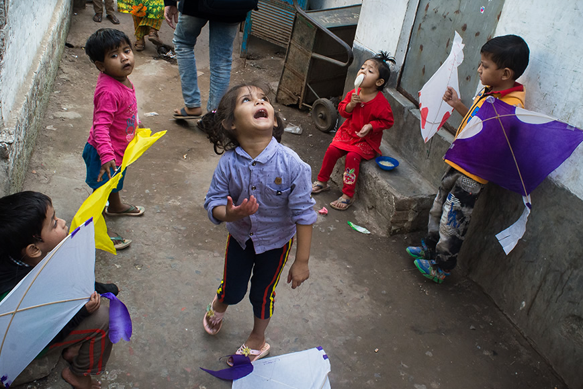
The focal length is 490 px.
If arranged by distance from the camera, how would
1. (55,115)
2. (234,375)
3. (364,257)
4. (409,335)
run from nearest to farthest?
(234,375) < (409,335) < (364,257) < (55,115)

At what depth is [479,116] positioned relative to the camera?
109 inches

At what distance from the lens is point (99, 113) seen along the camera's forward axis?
2.79 m

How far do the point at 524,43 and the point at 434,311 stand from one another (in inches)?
63.9

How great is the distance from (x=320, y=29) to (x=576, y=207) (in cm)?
331

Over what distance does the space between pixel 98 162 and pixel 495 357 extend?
2560 millimetres

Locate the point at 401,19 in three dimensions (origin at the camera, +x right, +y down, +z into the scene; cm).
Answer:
(92, -147, 412)

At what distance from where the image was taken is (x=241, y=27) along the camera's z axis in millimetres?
7945

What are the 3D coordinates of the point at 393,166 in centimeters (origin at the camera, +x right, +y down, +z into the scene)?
(79, -21, 381)

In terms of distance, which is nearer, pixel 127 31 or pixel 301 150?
pixel 301 150

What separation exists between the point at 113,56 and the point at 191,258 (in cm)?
129

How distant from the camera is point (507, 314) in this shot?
3.02 metres

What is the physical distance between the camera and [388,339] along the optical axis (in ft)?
9.09

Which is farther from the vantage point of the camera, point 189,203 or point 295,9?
point 295,9

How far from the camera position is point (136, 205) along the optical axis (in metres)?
3.47

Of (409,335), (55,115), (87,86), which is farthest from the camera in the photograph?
(87,86)

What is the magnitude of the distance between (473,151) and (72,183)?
2716 millimetres

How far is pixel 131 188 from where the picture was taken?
12.0 ft

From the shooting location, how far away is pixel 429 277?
10.7 ft

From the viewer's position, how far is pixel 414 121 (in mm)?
3928

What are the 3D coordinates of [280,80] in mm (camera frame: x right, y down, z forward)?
(-131, -1332, 5746)

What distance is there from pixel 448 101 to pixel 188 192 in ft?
6.49

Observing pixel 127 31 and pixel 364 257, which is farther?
pixel 127 31
